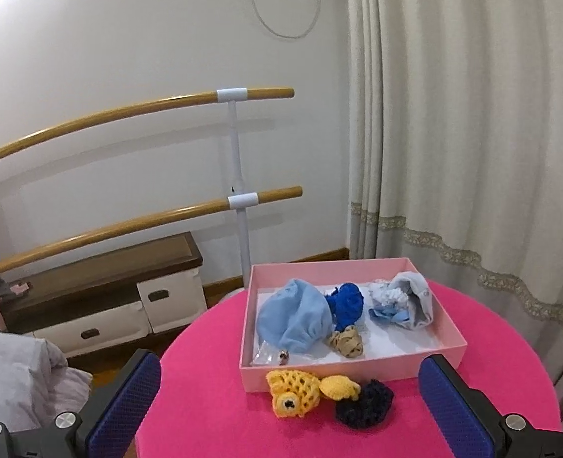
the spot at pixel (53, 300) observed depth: 42.7 inches
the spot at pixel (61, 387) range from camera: 20.8 inches
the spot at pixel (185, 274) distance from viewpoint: 52.9 inches
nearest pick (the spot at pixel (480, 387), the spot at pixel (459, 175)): The spot at pixel (480, 387)
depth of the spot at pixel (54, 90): 42.5 inches
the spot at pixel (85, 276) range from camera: 48.8 inches
